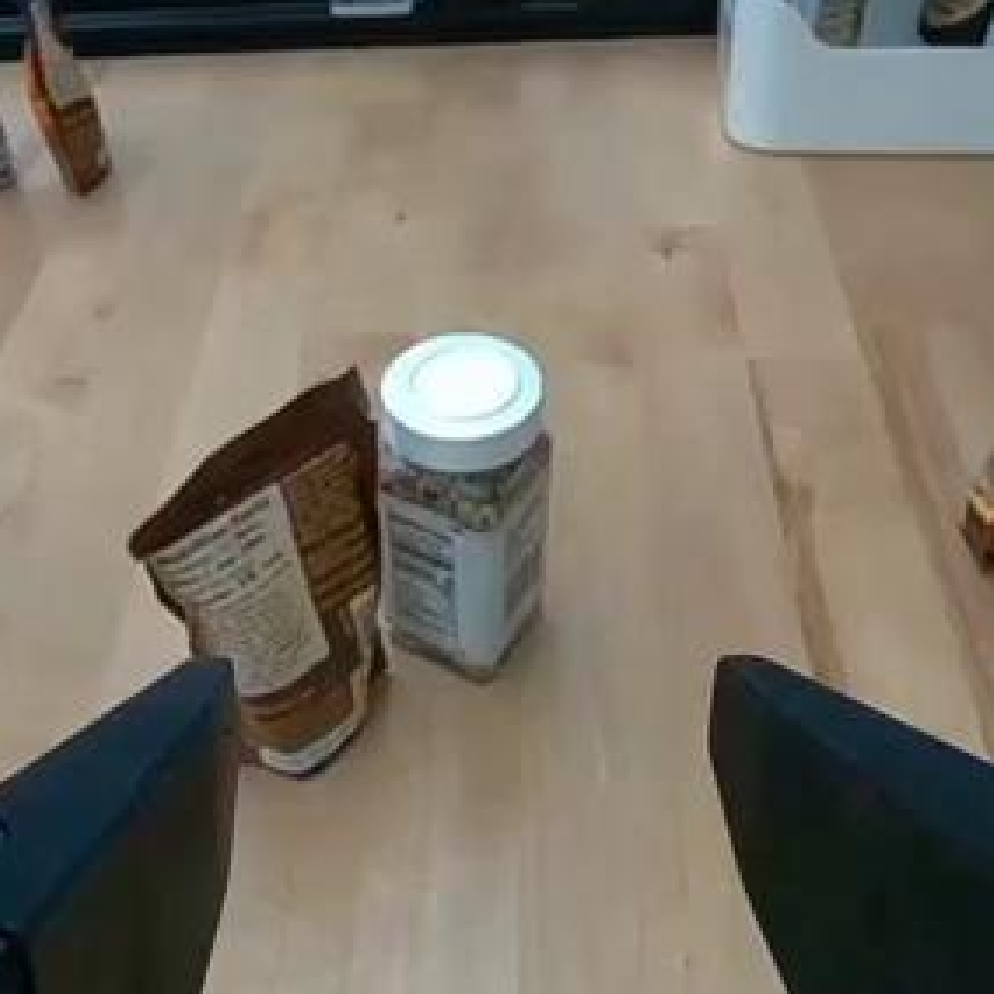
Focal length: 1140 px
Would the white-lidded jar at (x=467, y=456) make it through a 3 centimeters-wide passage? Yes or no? No
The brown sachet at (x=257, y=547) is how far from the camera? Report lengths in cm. 29.8 centimeters
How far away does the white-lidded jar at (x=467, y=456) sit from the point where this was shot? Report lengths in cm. 30.1 centimeters
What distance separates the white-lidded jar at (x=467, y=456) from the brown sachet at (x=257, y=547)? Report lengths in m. 0.060 meters
